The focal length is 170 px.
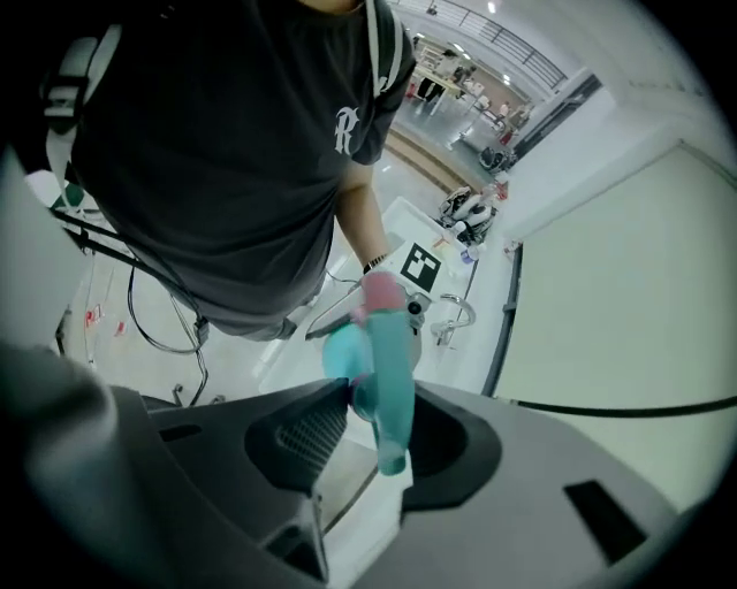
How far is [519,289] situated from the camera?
1349mm

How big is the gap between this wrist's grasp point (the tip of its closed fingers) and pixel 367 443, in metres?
0.618

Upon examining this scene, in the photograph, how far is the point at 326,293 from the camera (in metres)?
0.641

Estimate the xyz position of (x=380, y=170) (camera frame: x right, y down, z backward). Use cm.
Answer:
(11.7, -164.0, -201.7)

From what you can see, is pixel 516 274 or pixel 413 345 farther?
pixel 516 274

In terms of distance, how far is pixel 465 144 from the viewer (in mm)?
2609

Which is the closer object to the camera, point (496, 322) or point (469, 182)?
point (496, 322)

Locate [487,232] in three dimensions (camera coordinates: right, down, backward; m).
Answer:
(1.588, -0.846, -2.056)

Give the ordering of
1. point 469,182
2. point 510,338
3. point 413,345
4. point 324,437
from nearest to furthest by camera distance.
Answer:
point 324,437
point 413,345
point 510,338
point 469,182

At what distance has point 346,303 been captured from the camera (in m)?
0.199

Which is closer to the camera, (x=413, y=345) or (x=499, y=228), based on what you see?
(x=413, y=345)

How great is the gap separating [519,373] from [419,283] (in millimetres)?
1276

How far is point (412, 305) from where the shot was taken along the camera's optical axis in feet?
0.747

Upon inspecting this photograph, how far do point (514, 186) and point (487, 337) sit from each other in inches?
101.73

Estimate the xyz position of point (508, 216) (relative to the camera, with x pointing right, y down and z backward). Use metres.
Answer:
(1.782, -1.016, -1.814)

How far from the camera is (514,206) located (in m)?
1.806

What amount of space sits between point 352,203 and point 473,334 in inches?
55.11

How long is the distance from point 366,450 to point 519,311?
1.749 meters

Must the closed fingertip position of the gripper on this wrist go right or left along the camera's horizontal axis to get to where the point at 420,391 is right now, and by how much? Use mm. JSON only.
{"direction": "right", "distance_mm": 32}

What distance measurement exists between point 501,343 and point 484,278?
0.671 metres

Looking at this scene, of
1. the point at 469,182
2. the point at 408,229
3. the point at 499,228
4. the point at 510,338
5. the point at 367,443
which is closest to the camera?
the point at 367,443

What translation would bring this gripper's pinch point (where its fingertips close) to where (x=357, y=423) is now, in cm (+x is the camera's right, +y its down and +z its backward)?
(-4.3, 40.5, -42.4)

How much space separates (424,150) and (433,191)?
0.788m

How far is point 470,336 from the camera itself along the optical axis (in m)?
1.308

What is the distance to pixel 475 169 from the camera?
2.405m

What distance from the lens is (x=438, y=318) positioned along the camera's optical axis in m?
0.717

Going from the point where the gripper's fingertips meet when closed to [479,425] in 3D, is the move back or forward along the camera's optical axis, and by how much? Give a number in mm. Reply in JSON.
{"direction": "back", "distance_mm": 57}
